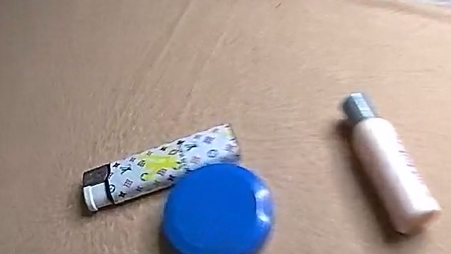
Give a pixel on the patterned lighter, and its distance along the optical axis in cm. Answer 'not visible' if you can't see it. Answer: [161, 166], 21.7 cm
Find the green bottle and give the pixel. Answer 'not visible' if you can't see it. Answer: not visible
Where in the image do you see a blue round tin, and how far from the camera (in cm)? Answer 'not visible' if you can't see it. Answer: [216, 220], 19.5 cm
